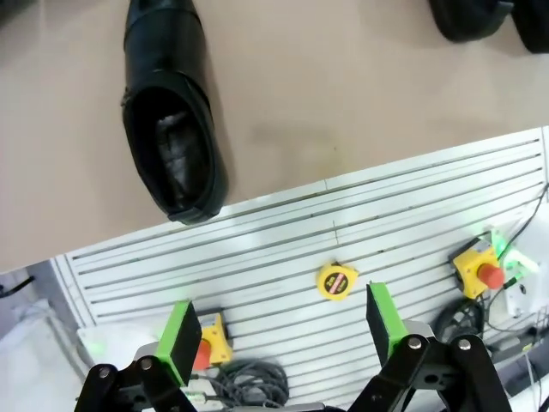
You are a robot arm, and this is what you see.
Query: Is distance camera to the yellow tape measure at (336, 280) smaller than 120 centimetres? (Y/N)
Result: Y
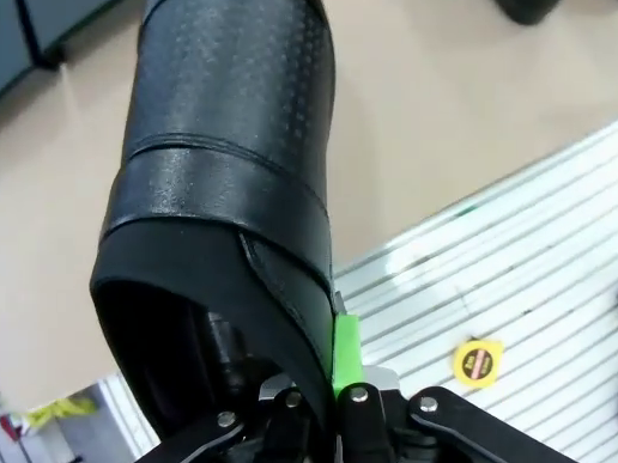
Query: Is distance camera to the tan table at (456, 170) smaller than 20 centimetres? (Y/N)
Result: N
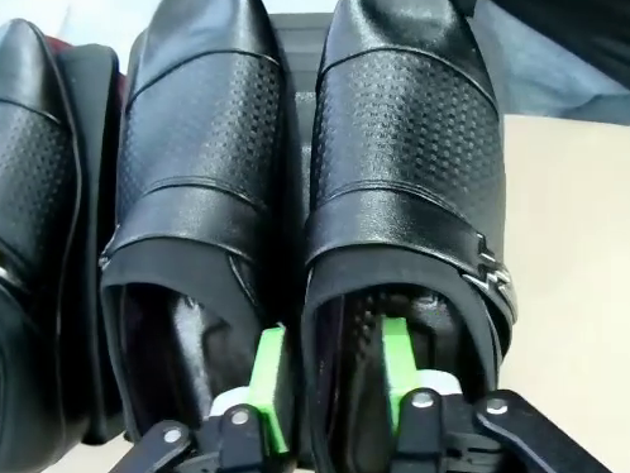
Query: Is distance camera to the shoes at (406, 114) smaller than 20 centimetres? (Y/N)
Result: Y
